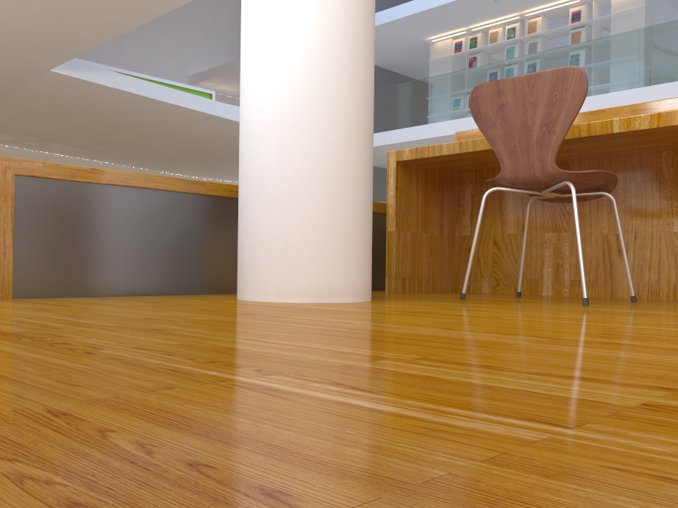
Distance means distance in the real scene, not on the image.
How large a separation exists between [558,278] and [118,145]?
10.9 metres

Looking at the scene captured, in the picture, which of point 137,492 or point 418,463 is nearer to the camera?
point 137,492

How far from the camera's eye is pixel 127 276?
2218 millimetres

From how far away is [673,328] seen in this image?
122 cm

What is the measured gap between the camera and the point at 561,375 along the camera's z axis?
0.65 meters

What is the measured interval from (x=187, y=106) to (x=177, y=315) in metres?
8.83

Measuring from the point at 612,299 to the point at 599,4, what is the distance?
901 centimetres

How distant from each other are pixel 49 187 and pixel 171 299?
50 centimetres

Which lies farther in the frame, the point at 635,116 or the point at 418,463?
the point at 635,116

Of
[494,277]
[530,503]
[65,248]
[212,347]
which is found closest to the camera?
[530,503]

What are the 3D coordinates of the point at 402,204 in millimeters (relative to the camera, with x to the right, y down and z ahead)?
(271, -208, 2869)

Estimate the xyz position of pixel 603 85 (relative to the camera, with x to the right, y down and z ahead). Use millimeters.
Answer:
(3385, -2160, 8730)

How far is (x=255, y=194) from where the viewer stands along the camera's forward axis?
2.01 meters

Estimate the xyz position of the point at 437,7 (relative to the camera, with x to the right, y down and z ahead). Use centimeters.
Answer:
(151, -380, 1047)

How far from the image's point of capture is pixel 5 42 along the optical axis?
7.48m

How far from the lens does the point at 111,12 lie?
6.83 metres

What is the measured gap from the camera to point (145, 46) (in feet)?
47.3

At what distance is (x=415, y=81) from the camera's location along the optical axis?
10.8 metres

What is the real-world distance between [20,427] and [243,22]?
1.88 metres

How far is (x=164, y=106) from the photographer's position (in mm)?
9711

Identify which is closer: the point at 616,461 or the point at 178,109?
the point at 616,461

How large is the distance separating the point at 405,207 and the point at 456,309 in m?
1.19

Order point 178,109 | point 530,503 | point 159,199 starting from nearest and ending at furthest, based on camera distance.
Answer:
point 530,503 < point 159,199 < point 178,109
